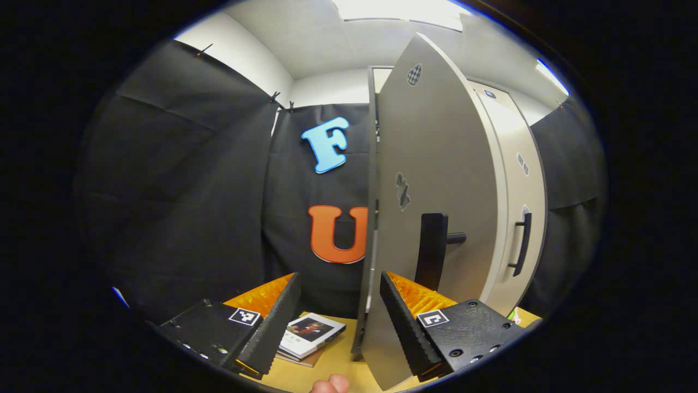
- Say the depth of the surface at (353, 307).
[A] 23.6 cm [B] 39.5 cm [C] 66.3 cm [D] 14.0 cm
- [C] 66.3 cm
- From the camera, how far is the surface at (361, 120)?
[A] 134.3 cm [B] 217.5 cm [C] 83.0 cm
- [C] 83.0 cm
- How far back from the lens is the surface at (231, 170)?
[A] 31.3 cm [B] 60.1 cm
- [B] 60.1 cm
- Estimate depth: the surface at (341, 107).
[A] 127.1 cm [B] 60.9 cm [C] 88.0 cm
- [C] 88.0 cm
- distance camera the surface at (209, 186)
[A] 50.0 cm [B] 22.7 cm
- [A] 50.0 cm
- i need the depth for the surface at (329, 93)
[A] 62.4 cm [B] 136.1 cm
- [B] 136.1 cm
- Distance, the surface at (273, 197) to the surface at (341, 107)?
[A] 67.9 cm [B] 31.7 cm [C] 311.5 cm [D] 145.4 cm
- [A] 67.9 cm
